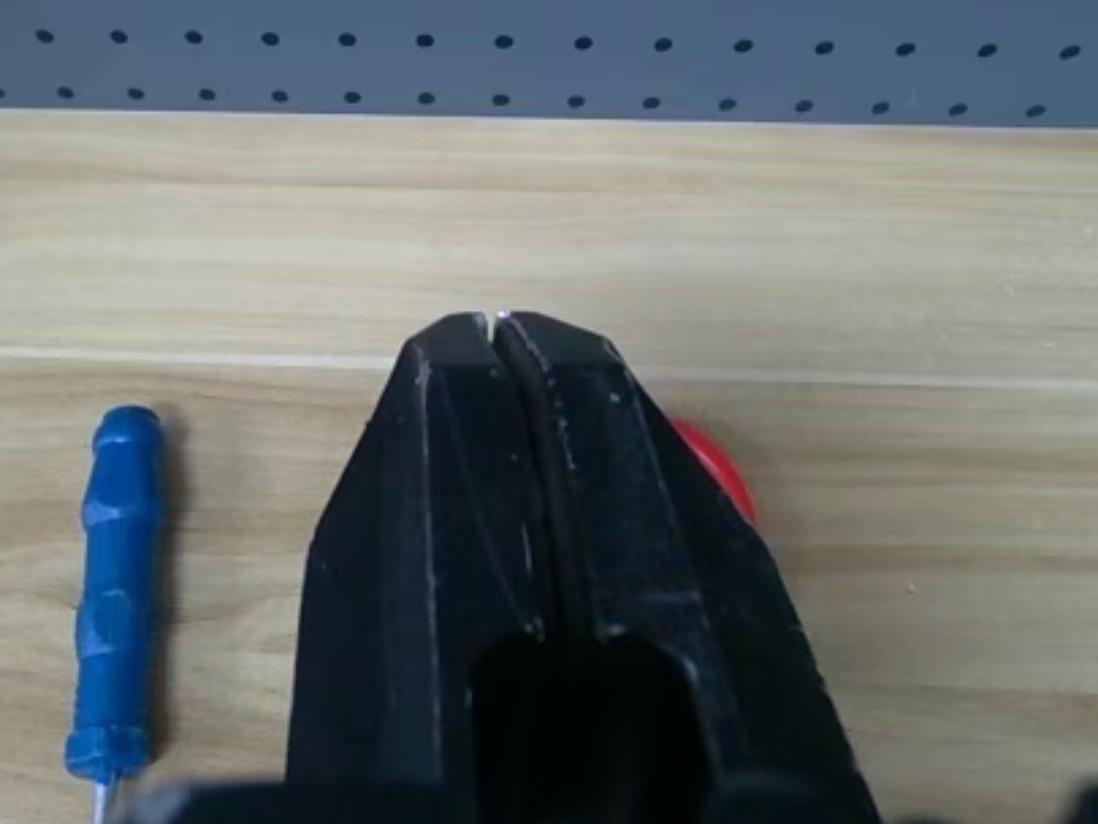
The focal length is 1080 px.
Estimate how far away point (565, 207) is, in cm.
31.7
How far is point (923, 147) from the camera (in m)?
0.331
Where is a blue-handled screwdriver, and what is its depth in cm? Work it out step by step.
Pixel: (115, 589)
Edge pixels: (78, 651), (149, 654)
Size in the image = sqrt((149 - 78)**2 + (654 - 651)**2) = 71 px
Physical size ~ 1.5 cm
Depth = focal length * physical size / size in the image = 1080 * 1.5 / 71 = 22.8 cm
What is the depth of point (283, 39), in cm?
32.1
